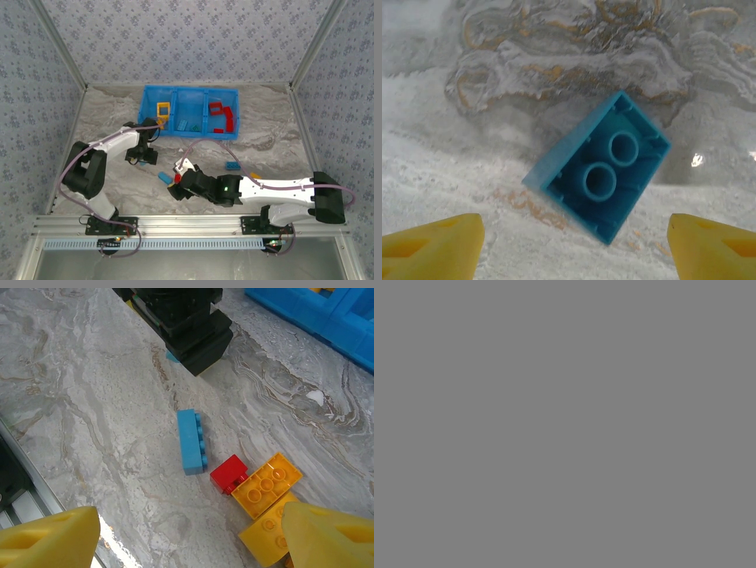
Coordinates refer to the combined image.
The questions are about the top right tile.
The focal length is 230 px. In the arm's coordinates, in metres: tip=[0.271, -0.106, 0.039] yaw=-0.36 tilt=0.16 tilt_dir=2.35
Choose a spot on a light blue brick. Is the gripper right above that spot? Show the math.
Light blue brick: pixel (601, 175)
Going straight down, the gripper lands at: (582, 190)
Offset right in the image ≈ 0.010 m
Offset up in the image ≈ 0.023 m
Image right, in the arm's axes = (cos(yaw), sin(yaw)) = (cos(-0.36), sin(-0.36)) = (0.936, -0.352)
Image up, in the arm's axes = (-sin(yaw), cos(yaw)) = (0.352, 0.936)
Move = offset right × image right + offset up × image up = 0.010 × (0.936, -0.352) + 0.023 × (0.352, 0.936) = (0.017, 0.018) m
New position = tip + move = (0.271, -0.106) + (0.017, 0.018) = (0.288, -0.088) m
Distance to move = √(0.017² + 0.018²) = 0.025 m
Lined up (within 0.02 m)? 0.025 ≥ 0.02, so no
